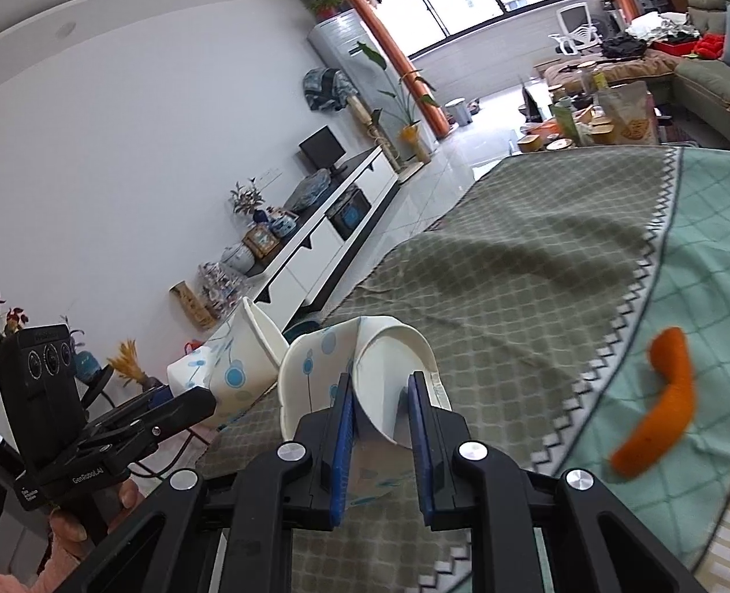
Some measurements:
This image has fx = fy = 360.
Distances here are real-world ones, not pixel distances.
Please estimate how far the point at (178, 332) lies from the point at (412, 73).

Roughly 120.7 in

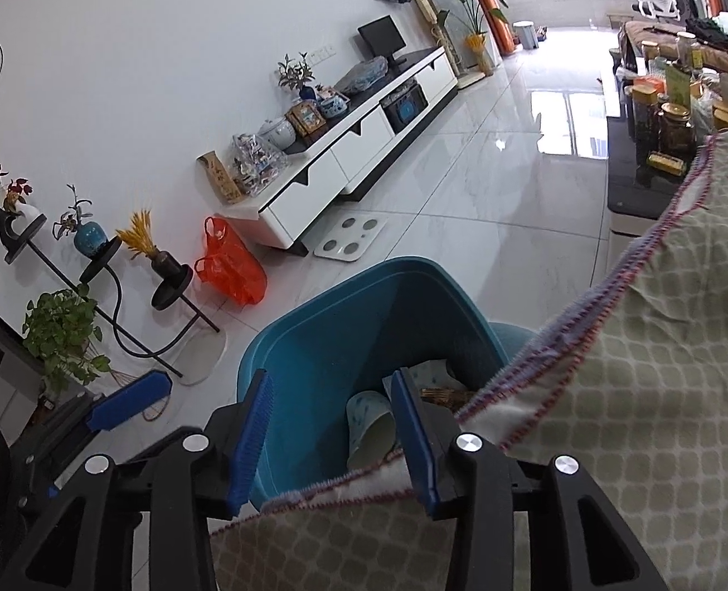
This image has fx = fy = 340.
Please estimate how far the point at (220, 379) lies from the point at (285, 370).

Roughly 44.4 in

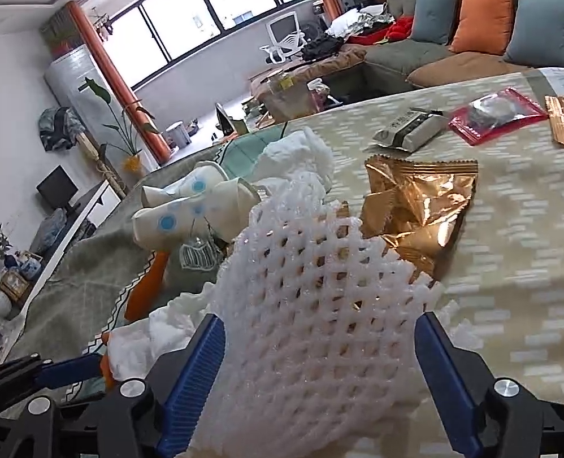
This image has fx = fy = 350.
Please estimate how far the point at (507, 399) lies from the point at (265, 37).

Roughly 200.3 in

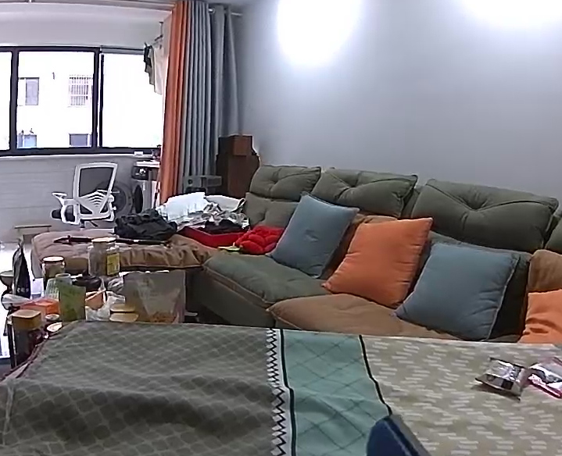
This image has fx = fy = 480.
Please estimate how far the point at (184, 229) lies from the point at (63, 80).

Roughly 110.1 in

